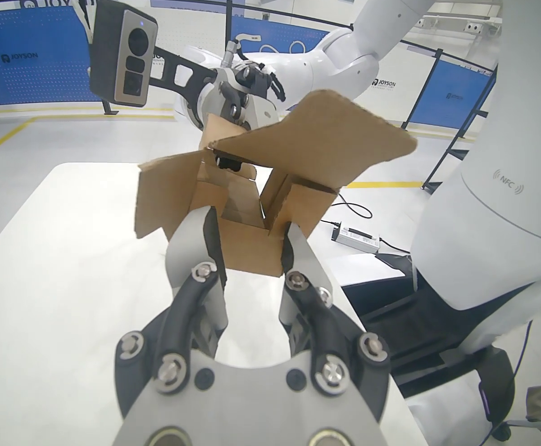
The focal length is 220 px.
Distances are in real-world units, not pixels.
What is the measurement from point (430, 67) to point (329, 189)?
170.85 inches

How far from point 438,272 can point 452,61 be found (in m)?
4.405

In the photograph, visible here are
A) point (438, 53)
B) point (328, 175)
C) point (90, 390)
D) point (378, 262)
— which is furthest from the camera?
point (438, 53)

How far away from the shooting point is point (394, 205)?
186.2 cm

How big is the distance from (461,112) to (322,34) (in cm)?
282.4

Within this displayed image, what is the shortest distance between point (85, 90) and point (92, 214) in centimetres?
300.6

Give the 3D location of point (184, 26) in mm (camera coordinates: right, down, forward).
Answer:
(-904, -2084, 2133)

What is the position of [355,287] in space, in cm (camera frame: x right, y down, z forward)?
(27.3, 20.7, 70.3)

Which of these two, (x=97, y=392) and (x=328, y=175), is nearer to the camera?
(x=328, y=175)

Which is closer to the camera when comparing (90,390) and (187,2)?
(90,390)

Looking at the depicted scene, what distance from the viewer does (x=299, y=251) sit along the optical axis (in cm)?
11.0

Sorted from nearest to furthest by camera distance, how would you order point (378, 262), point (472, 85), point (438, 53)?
1. point (378, 262)
2. point (438, 53)
3. point (472, 85)

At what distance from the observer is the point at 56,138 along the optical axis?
184.5 centimetres

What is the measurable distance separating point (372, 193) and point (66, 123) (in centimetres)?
327.0

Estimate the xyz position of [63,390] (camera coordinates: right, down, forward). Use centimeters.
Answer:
(-22.8, 18.5, 19.5)

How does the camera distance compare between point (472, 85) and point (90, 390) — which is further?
point (472, 85)

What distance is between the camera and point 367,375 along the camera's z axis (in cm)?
5.9

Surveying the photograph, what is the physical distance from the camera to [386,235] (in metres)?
1.548

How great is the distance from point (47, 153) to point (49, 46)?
1336 mm

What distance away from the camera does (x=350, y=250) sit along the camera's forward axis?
53.35 inches

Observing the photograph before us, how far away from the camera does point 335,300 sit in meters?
0.368

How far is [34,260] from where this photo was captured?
0.298m

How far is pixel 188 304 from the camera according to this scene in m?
0.073
